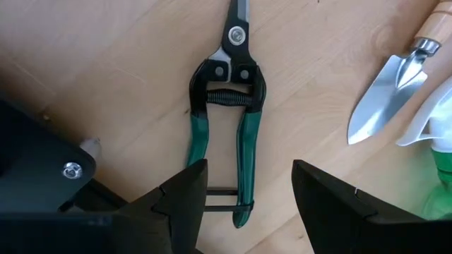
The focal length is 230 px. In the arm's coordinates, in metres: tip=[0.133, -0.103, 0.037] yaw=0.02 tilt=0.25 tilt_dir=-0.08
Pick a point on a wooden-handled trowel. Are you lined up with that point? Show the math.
Wooden-handled trowel: pixel (400, 78)
Where the gripper would land: (225, 131)
Offset right in the image ~ 0.127 m
Offset up in the image ~ 0.031 m
Image right, in the arm's axes = (cos(yaw), sin(yaw)) = (cos(0.02), sin(0.02)) = (1.000, 0.020)
Image up, in the arm's axes = (-sin(yaw), cos(yaw)) = (-0.020, 1.000)
Move = offset right * image right + offset up * image up = 0.127 * (1.000, 0.020) + 0.031 * (-0.020, 1.000) = (0.126, 0.034) m
Goal = tip + move = (0.133, -0.103) + (0.126, 0.034) = (0.259, -0.069) m
Distance to move = sqrt(0.126**2 + 0.034**2) = 0.131 m
Lined up (within 0.02 m)? 0.131 >= 0.02, so no
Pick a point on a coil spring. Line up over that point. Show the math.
Coil spring: pixel (227, 97)
Where the gripper would land: (225, 131)
Offset right in the image ~ 0.000 m
Offset up in the image ~ 0.025 m
Image right, in the arm's axes = (cos(yaw), sin(yaw)) = (cos(0.02), sin(0.02)) = (1.000, 0.020)
Image up, in the arm's axes = (-sin(yaw), cos(yaw)) = (-0.020, 1.000)
Move = offset right * image right + offset up * image up = 0.000 * (1.000, 0.020) + 0.025 * (-0.020, 1.000) = (-0.001, 0.025) m
Goal = tip + move = (0.133, -0.103) + (-0.001, 0.025) = (0.132, -0.078) m
Distance to move = sqrt((-0.001)**2 + 0.025**2) = 0.025 m
Lined up before the move (within 0.02 m)? 0.025 >= 0.02, so no
